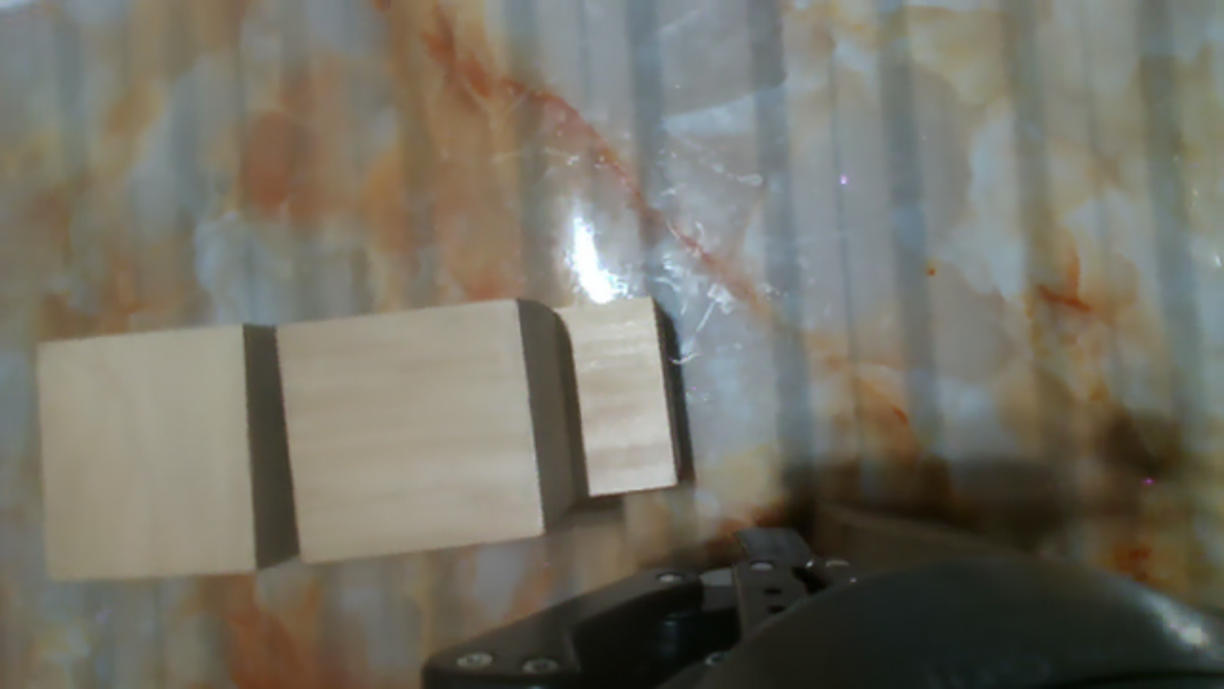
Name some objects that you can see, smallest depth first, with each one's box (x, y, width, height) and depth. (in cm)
wooden block: [279, 300, 299, 261]; 20.9 cm
wooden block: [38, 325, 258, 255]; 21.2 cm
wooden block: [558, 299, 121, 197]; 26.3 cm

